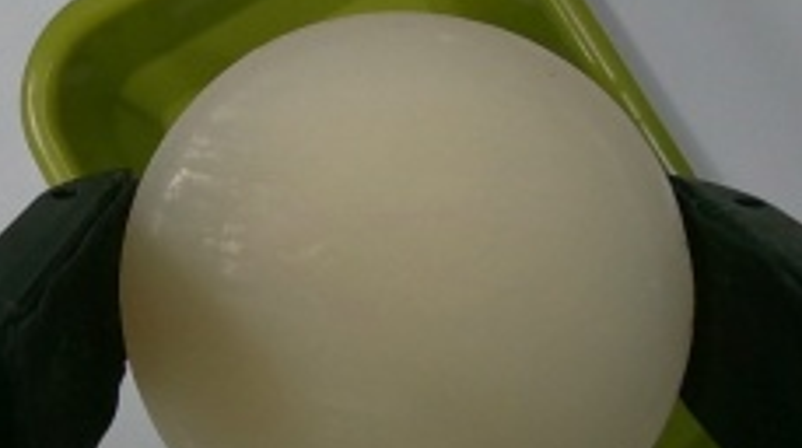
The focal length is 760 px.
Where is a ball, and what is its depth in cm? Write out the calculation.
Pixel: (408, 302)
Edge pixels: (124, 295), (691, 295)
Size in pixels = 691 - 124 = 567 px
True size ≈ 6.1 cm
Distance = focal length · true size / size in pixels = 760 · 6.1 / 567 = 8.2 cm
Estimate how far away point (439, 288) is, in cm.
7.7
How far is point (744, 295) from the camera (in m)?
0.076
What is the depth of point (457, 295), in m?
0.076
